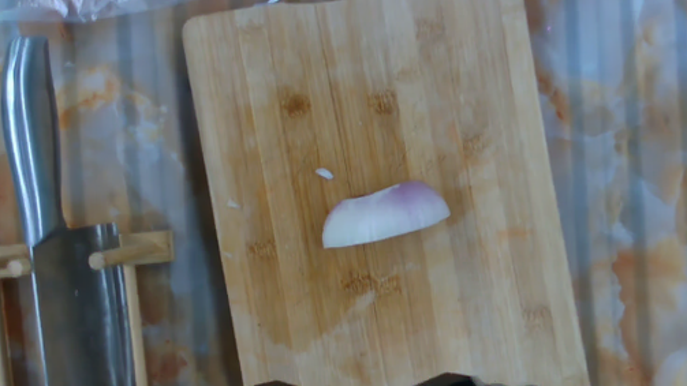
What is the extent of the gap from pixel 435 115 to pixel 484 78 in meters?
0.043

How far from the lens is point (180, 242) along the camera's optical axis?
44.9 cm

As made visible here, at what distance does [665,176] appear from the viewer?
1.453ft

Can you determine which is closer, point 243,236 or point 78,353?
point 78,353

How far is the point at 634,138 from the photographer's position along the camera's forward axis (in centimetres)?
44.4

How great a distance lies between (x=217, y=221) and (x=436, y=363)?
182 mm

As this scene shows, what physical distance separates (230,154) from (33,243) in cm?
13.5

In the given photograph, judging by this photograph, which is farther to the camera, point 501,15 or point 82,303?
point 501,15

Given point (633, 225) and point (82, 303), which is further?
point (633, 225)

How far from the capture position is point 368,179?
0.430 metres

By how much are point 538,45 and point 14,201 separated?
0.392 metres

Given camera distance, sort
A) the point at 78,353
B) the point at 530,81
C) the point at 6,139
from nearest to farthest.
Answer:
the point at 6,139 → the point at 78,353 → the point at 530,81

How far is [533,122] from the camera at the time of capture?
0.430 meters

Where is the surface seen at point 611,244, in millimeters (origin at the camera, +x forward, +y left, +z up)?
(442, -195, -38)

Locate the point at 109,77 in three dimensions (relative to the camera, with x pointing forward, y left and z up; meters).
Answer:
(0.453, 0.166, 0.082)

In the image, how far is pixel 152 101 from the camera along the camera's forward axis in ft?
1.484

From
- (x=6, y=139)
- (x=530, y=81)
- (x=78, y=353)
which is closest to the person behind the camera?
(x=6, y=139)

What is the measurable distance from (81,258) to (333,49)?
0.703ft

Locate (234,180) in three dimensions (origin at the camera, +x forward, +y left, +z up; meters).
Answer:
(0.432, 0.076, 0.008)

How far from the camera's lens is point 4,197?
1.484ft

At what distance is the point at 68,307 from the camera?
378mm

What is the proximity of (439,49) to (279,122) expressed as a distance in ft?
0.400

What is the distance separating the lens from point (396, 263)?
16.81 inches
